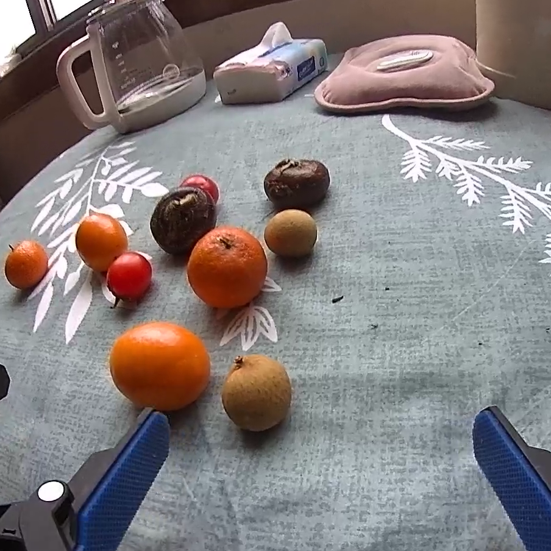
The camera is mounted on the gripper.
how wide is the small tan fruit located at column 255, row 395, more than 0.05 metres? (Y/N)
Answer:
N.
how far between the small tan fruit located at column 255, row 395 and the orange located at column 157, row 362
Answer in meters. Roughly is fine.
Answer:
0.04 metres.
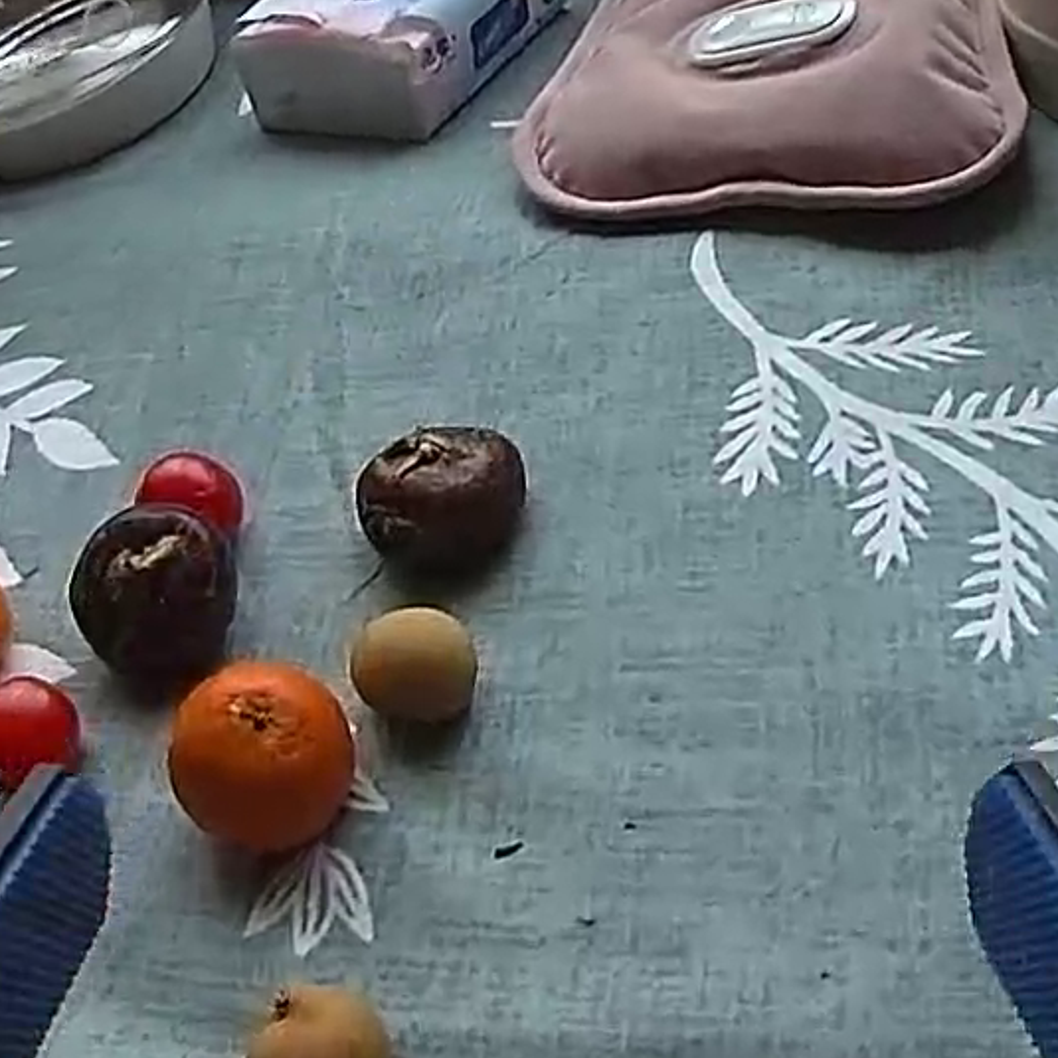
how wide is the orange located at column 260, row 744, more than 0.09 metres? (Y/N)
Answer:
N.
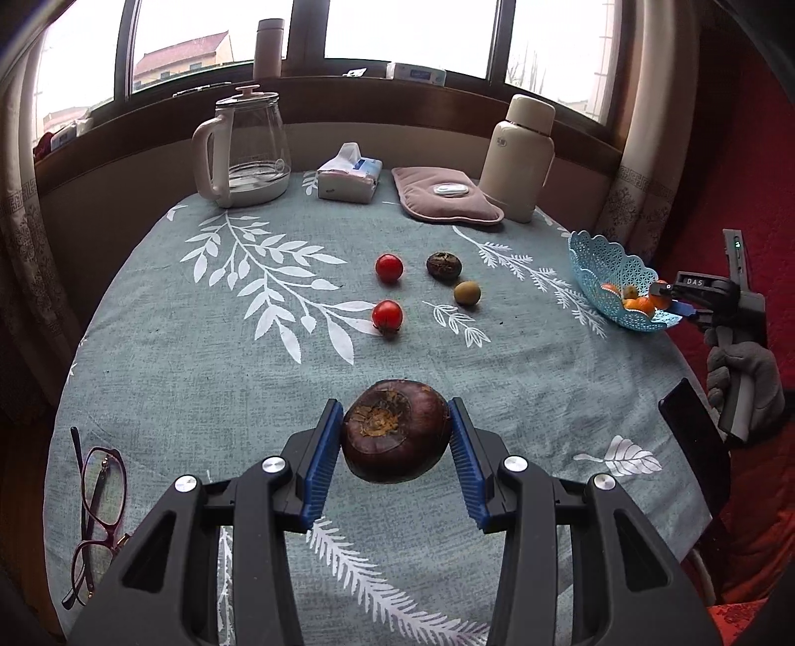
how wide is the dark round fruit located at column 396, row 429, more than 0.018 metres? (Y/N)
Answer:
Y.
